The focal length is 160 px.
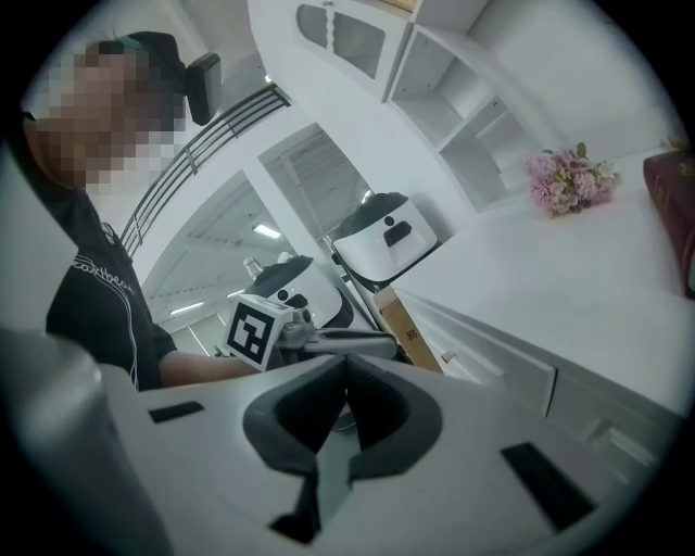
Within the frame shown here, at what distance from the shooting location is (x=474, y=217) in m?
0.430

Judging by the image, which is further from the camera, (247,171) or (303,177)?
(303,177)

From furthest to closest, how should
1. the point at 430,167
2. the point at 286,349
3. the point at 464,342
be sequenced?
the point at 430,167 → the point at 464,342 → the point at 286,349

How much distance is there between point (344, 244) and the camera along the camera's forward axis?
901 mm

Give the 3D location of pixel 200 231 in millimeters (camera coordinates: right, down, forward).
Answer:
(-2327, -704, 2028)

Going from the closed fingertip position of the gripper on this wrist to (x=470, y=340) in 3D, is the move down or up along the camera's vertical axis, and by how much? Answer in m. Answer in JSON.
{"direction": "down", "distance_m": 0.029}

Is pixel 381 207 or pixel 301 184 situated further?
pixel 301 184

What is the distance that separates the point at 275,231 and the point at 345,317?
311.4cm

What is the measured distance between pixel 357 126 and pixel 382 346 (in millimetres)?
1463

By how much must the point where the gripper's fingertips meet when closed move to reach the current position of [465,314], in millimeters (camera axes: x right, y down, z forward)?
(141, -9, 57)

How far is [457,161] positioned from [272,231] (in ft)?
11.406

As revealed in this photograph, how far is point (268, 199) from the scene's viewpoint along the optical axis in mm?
1470

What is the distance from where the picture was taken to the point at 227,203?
198.8 centimetres

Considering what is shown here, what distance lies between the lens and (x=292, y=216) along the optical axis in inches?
59.36

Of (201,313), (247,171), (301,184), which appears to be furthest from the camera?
(201,313)

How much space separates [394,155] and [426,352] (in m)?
1.143

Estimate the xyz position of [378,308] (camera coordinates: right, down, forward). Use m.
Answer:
(0.106, 0.114, 0.566)

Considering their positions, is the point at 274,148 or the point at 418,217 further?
the point at 274,148

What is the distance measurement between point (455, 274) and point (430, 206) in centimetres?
89.3

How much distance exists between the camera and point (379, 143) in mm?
954

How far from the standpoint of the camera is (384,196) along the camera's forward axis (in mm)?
822

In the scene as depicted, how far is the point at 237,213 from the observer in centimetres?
232.3

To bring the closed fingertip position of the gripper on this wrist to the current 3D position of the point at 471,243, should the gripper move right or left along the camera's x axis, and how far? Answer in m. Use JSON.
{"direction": "right", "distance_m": 0.281}

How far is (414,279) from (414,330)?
0.296m

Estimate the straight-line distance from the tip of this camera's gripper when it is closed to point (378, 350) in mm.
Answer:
78

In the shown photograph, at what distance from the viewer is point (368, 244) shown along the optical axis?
2.680ft

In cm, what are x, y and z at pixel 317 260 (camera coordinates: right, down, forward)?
(-29.4, -15.8, 156.1)
